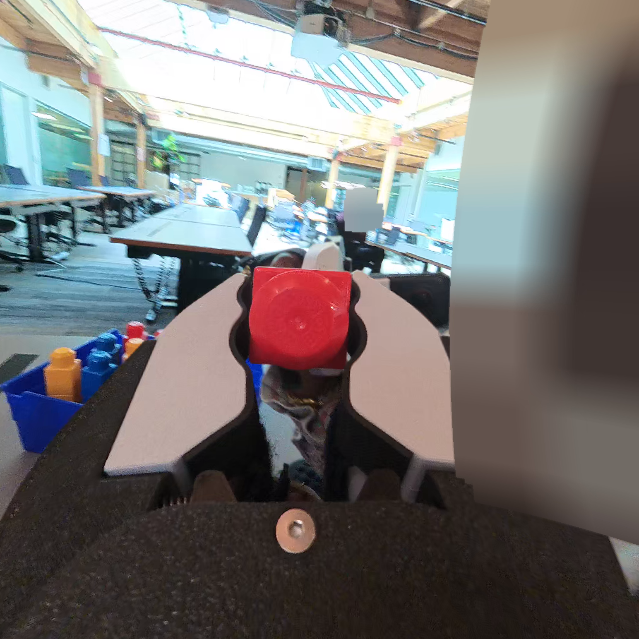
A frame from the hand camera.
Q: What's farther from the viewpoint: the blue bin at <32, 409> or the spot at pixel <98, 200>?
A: spot at pixel <98, 200>
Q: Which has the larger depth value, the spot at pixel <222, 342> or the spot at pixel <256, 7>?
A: spot at pixel <256, 7>
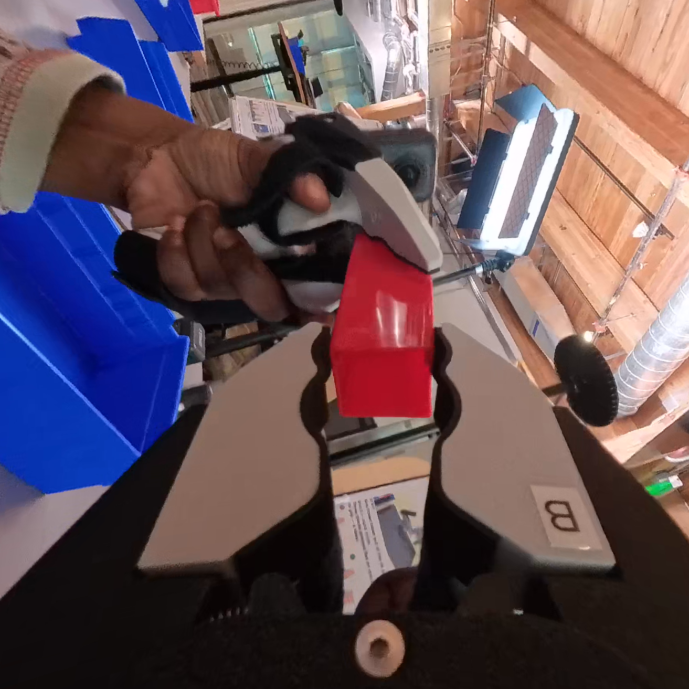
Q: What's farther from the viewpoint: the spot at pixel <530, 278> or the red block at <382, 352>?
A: spot at pixel <530, 278>
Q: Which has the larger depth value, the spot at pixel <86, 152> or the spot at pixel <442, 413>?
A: spot at pixel <86, 152>
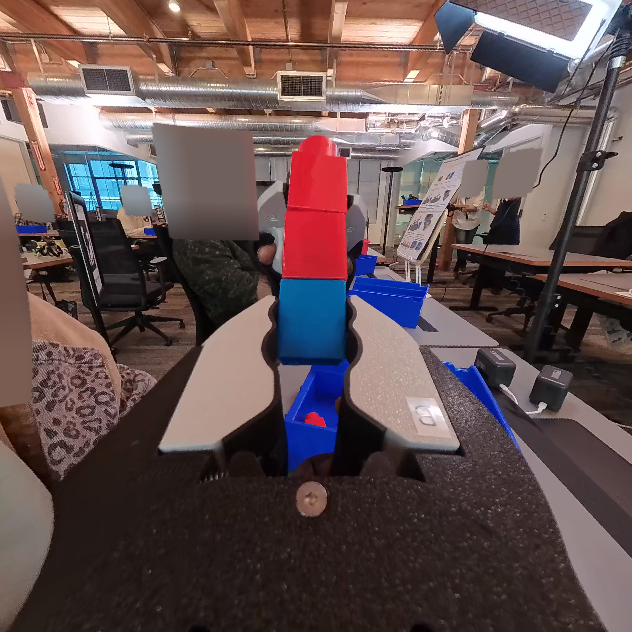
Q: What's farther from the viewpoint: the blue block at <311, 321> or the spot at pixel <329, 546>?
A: blue block at <311, 321>
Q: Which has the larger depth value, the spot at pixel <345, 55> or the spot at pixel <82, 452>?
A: spot at pixel <345, 55>
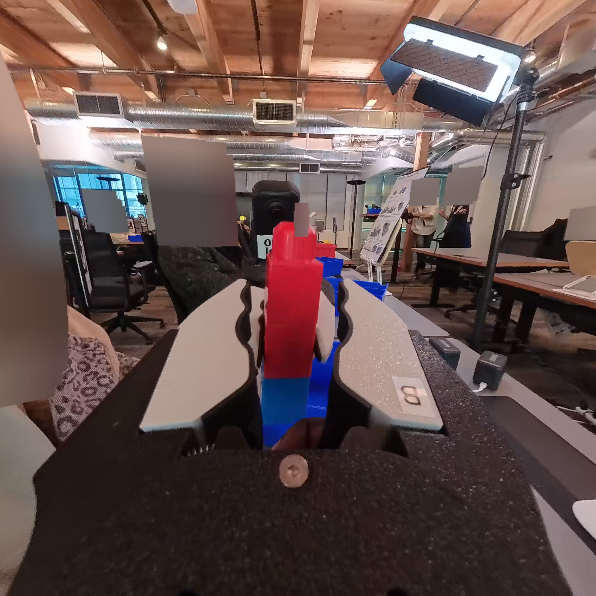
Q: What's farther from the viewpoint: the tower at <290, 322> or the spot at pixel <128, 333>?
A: spot at pixel <128, 333>
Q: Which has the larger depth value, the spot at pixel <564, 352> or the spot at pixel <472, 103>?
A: spot at pixel <564, 352>
